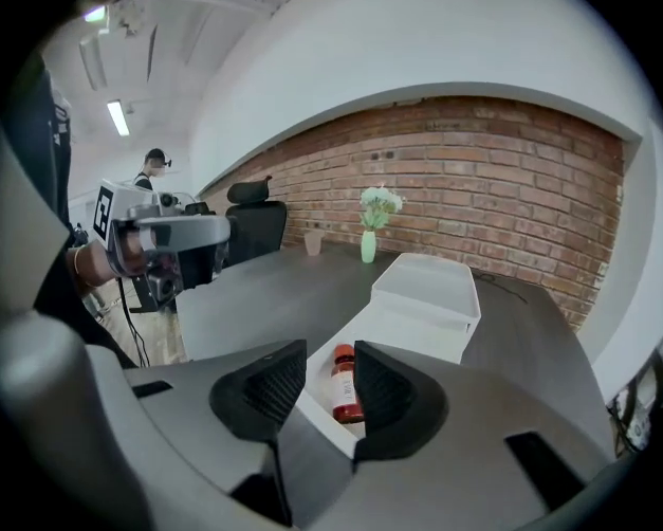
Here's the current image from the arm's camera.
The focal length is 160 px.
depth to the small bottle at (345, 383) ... 17.0cm
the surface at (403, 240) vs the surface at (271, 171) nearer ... the surface at (403, 240)
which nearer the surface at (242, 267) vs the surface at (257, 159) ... the surface at (242, 267)
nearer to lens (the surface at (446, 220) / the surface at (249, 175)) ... the surface at (446, 220)
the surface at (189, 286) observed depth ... 17.3cm
